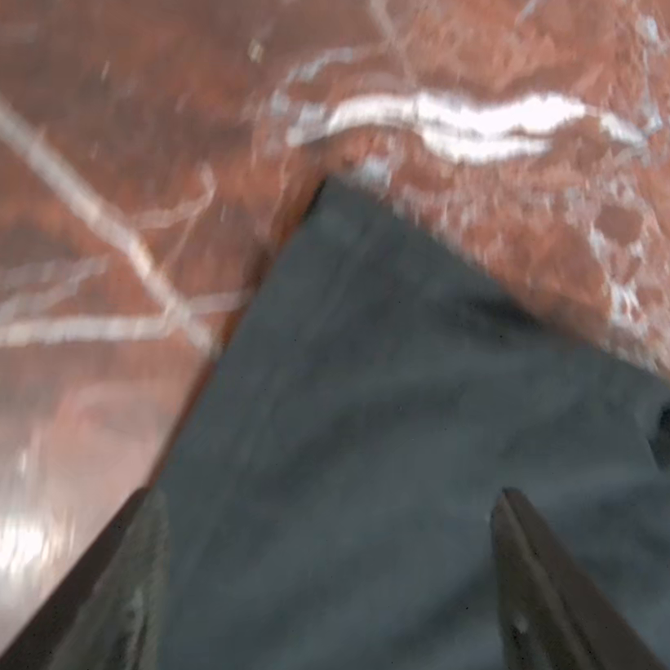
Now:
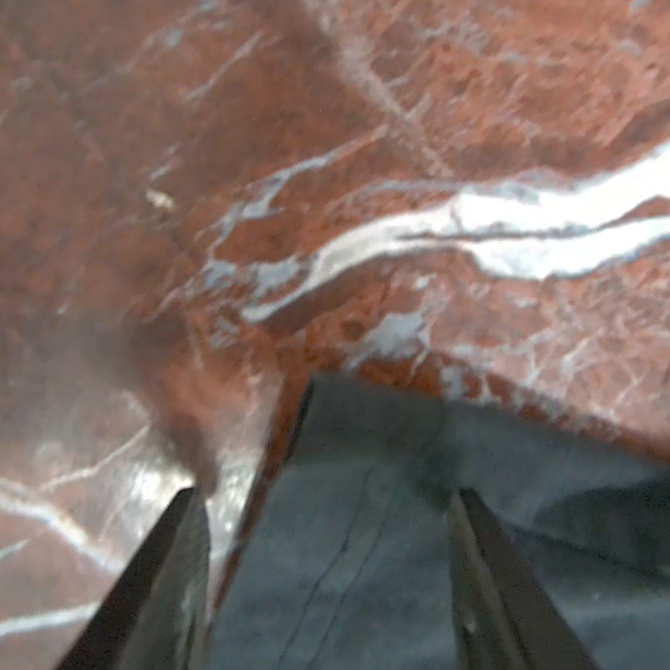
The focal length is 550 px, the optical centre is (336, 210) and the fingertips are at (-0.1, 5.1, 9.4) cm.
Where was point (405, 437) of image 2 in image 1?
[371, 229]
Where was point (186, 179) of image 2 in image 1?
[273, 44]
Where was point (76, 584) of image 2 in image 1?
[133, 302]
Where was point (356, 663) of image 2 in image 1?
[313, 391]
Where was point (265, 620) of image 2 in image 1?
[259, 350]
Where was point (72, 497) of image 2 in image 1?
[150, 236]
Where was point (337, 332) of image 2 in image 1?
[339, 165]
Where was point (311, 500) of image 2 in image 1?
[310, 259]
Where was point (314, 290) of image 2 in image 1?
[330, 134]
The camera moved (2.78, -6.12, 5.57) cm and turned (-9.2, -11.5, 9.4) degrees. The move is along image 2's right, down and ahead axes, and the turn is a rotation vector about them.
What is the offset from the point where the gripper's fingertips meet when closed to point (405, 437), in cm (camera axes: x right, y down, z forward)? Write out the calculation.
Match in image 1: (371, 229)
Lens distortion: small
Corrected for the turn = (371, 229) rotated by (9.2, 11.5, -9.4) degrees = (481, 124)
Parallax in y = 124 − 437 = -313 px
Pixels from centre = 124 − 210 = -86 px
Depth = (focal length × move down − pixels from centre × move ahead) / parallax = (550 × (-6.12) − (-86) × 5.57) / (-313) = (-3366 − (-479.02)) / (-313) = -2886.98 / (-313) = 9.2 cm
Right of the camera ≈ 1.2 cm
Down from the camera ≈ 3.6 cm
From the fingertips = (right, down, depth) − fingertips = (1.2, 3.6, 9.2) − (-0.1, 5.1, 9.4) = (1.3, -1.5, -0.2) cm
Is that point where the fingertips would close? maybe
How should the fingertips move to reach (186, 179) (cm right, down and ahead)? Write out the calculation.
Match in image 1: (273, 44)
Lens distortion: small
Corrected for the turn = (273, 44) rotated by (9.2, 11.5, -9.4) degrees = (348, -52)
Parallax in y = -52 − 179 = -231 px
Pixels from centre = -52 − 210 = -262 px
Depth = (focal length × move down − pixels from centre × move ahead) / parallax = (550 × (-6.12) − (-262) × 5.57) / (-231) = (-3366 − (-1459.34)) / (-231) = -1906.66 / (-231) = 8.3 cm
Right of the camera = (x − centre x) × depth / focal length = (186 − 336) × 8.3 / 550 = -2.3 cm
Down from the camera = (y − centre y) × depth / focal length = (179 − 210) × 8.3 / 550 = -0.5 cm
From the fingertips = (right, down, depth) − fingertips = (-2.3, -0.5, 8.3) − (-0.1, 5.1, 9.4) = (-2.2, -5.6, -1.1) cm
Is that point where the fingertips would close? no
